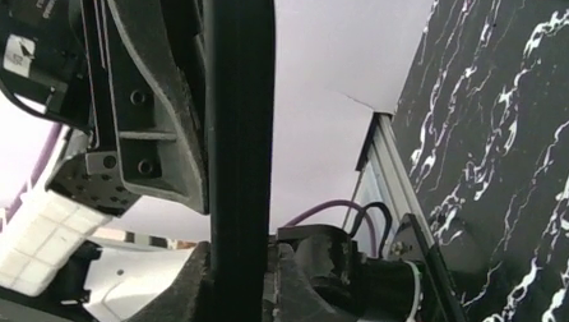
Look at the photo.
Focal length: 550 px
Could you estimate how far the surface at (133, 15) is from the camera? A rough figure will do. 21 centimeters.
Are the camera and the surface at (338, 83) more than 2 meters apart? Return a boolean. False
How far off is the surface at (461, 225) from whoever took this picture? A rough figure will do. 49 centimeters.
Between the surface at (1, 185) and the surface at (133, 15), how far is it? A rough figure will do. 71 centimeters.
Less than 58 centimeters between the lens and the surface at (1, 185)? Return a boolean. False
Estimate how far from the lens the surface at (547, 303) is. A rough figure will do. 35 centimeters.
